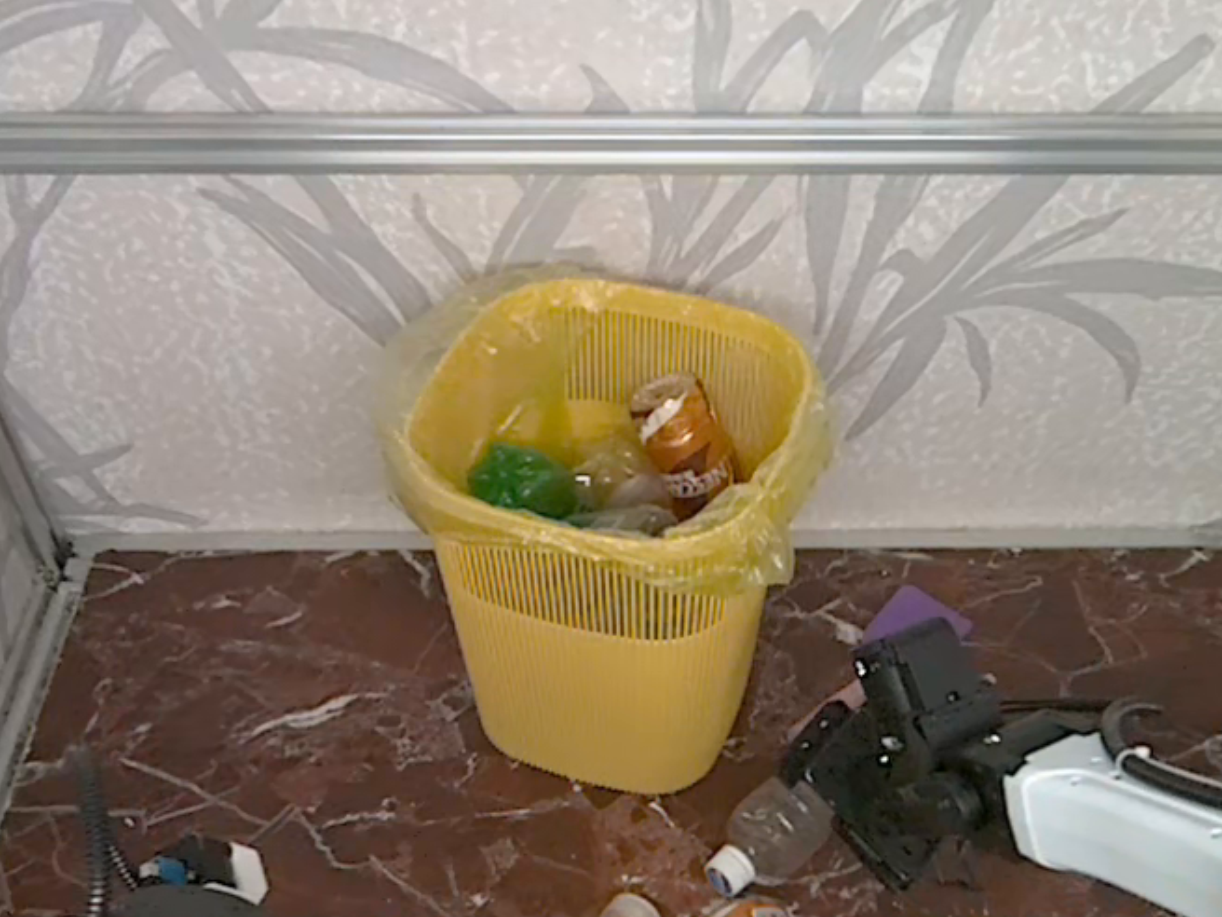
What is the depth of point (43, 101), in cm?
96.3
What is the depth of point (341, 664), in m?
1.159
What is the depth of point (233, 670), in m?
1.155
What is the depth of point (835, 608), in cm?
119.9
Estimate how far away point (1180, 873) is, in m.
0.615
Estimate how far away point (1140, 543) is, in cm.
125.5
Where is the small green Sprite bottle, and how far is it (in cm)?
(524, 478), 100.2 cm
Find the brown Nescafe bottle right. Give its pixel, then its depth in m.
(690, 450), 1.010 m
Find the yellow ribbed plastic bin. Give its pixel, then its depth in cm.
(632, 647), 90.4 cm
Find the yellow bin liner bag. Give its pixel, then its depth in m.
(472, 351), 0.962 m
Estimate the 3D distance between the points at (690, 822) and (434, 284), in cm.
46.7
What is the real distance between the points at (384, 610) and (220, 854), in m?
0.531
